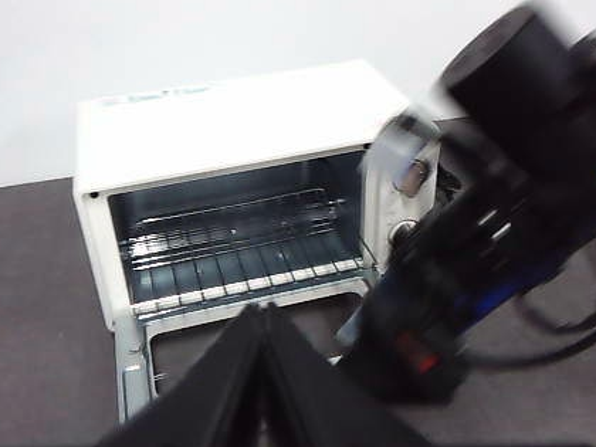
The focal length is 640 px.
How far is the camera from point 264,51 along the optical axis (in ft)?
3.166

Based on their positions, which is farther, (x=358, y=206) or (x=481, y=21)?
(x=481, y=21)

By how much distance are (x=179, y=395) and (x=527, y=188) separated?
0.328 meters

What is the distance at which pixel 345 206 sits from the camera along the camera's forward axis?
0.775 m

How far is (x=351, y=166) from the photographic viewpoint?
2.347 feet

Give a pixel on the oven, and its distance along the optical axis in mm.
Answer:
[222,122], 666 mm

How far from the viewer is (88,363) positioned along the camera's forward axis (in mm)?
669

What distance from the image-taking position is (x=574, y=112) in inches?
13.86

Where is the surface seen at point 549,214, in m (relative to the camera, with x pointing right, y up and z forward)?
(0.144, 0.005, 0.380)

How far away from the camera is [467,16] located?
1.018 m

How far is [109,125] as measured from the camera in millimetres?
672

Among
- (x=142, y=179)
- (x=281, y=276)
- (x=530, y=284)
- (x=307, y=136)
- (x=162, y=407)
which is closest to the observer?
(x=162, y=407)

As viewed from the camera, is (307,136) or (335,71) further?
(335,71)

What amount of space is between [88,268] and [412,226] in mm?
400

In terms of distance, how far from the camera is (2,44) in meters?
0.860

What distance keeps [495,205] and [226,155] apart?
11.34 inches

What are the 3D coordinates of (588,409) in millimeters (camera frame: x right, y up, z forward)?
(263, -169, 614)

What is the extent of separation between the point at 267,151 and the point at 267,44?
1.322 ft
